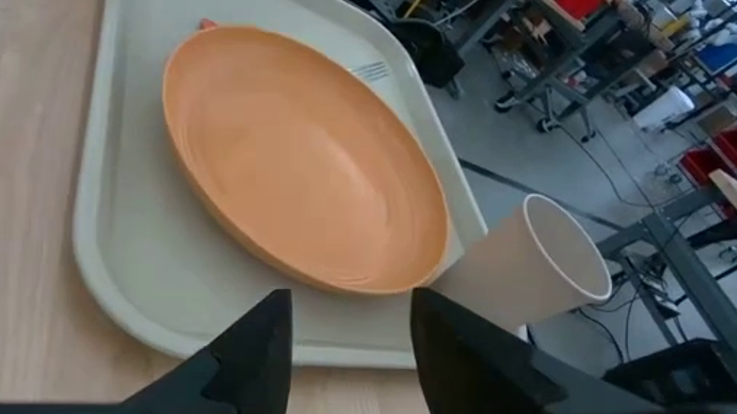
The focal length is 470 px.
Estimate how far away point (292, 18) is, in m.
0.485
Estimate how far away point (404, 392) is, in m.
0.290
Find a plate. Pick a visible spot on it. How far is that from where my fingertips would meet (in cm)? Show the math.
Where the fingertips would meet: at (349, 306), depth: about 10.9 cm
Plate: at (303, 167), depth: about 35.7 cm
Forward = object depth - fingertip depth = 35.7 - 10.9 = 24.8 cm
Right of the fingertips: about -1.1 cm
Down from the fingertips: about -6.3 cm
Distance = sqrt(forward^2 + right^2 + down^2) = sqrt(24.8^2 + (-1.1)^2 + (-6.3)^2) = 25.6 cm
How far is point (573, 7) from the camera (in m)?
2.422
